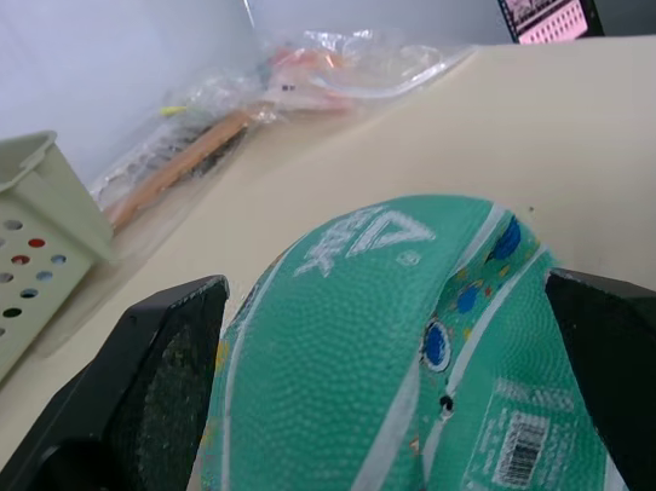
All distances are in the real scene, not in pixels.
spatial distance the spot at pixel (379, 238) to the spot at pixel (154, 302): 8.0 centimeters
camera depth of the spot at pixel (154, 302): 7.9 centimeters
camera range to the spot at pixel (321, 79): 60.3 centimeters
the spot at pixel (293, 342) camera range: 12.9 centimeters
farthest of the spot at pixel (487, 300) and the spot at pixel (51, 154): the spot at pixel (51, 154)
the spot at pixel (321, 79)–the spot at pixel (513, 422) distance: 53.6 centimeters
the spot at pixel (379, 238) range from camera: 14.4 centimeters
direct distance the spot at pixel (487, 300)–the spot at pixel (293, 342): 8.1 centimeters
